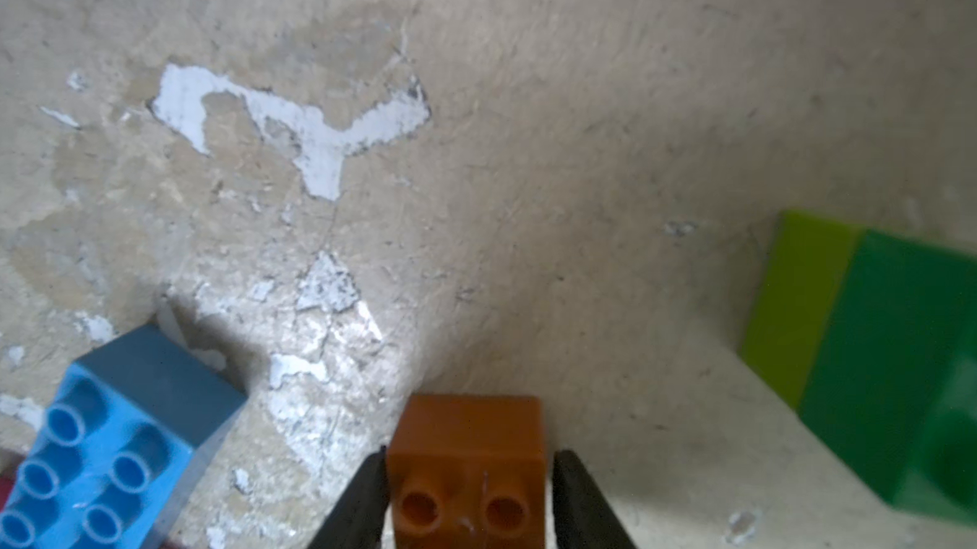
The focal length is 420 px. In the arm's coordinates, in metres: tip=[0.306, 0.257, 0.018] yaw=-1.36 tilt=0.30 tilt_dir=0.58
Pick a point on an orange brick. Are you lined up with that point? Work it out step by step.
Orange brick: pixel (467, 499)
Where the gripper would land: (469, 477)
Gap right in the picture ≈ 0.001 m
Gap up in the picture ≈ 0.005 m (measured in the arm's xy plane; from this camera angle, the point appears below the landing spot)
Picture right, in the arm's axes = (cos(yaw), sin(yaw)) = (cos(-1.36), sin(-1.36)) = (0.209, -0.978)
Picture up, in the arm's axes = (-sin(yaw), cos(yaw)) = (0.978, 0.209)
Move = gap right * picture right + gap up * picture up = 0.001 * (0.209, -0.978) + 0.005 * (0.978, 0.209) = (0.005, 0.000) m
Goal = tip + move = (0.306, 0.257) + (0.005, 0.000) = (0.311, 0.257) m
Length of the move = sqrt(0.005^2 + 0.000^2) = 0.005 m
Lined up (within 0.02 m)? 0.005 < 0.02, so yes
